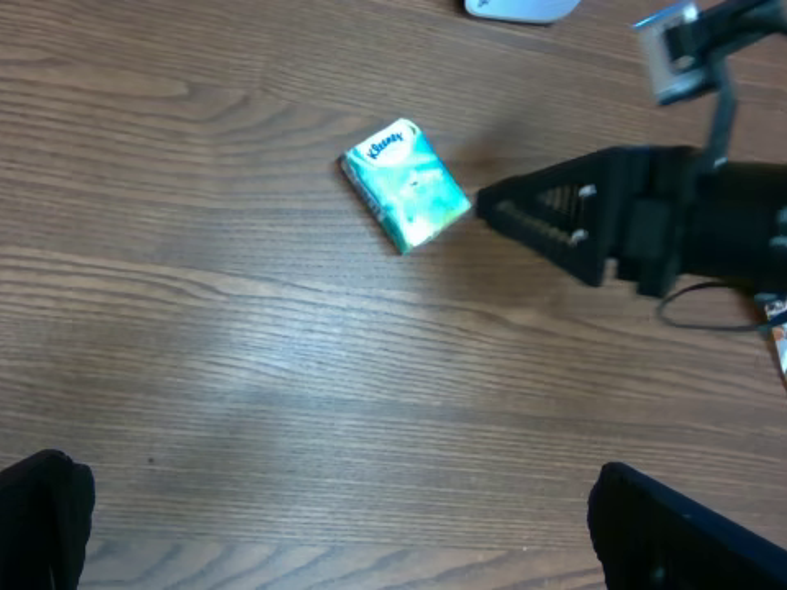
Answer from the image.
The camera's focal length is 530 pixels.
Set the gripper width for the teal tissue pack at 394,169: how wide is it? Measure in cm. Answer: about 5.5 centimetres
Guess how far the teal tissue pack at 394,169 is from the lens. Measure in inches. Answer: about 13.3 inches
